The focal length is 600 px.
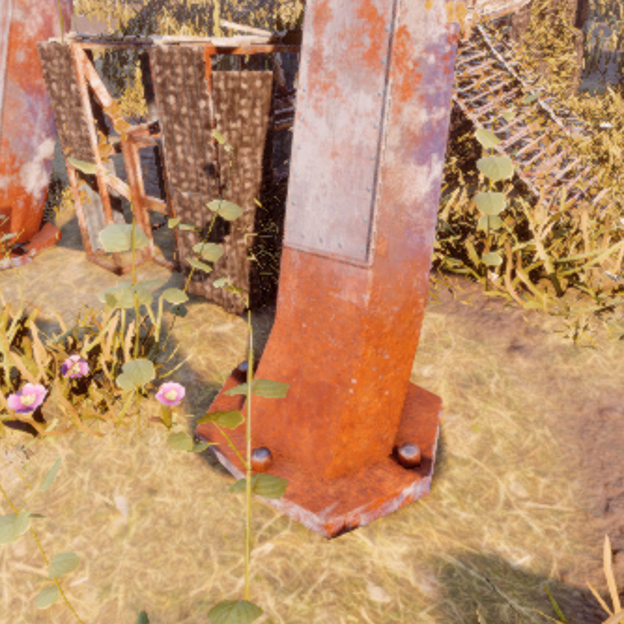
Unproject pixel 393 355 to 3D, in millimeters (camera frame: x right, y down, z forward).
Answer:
(758, 396, 6384)

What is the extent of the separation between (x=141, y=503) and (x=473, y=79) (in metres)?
9.27

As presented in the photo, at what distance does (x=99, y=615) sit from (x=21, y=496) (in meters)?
1.53

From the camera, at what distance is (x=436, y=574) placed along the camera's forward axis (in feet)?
19.3

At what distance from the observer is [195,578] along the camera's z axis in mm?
5689

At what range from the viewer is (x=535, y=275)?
8991 millimetres

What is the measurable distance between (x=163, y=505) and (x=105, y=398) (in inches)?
51.7

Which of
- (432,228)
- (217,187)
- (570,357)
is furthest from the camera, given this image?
(570,357)

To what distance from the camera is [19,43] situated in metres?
9.64

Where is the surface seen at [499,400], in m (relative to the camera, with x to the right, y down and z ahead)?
(2.10, 0.96, 7.70)

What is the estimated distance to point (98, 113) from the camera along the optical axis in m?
10.1

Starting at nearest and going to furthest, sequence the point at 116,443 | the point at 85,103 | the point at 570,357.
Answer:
1. the point at 116,443
2. the point at 570,357
3. the point at 85,103

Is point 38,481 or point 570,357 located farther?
point 570,357

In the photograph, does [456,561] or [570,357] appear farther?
[570,357]

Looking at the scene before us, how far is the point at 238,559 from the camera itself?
5815mm

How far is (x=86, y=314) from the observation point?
827 centimetres

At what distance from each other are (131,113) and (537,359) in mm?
15278

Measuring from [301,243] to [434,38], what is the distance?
2372 mm

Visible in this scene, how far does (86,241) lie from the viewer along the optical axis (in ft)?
35.1

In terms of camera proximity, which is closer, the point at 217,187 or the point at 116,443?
the point at 116,443

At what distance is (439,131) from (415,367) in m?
3.34

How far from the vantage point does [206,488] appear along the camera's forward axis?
638cm

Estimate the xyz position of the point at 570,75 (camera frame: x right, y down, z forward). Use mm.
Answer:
(6505, -6181, 16109)
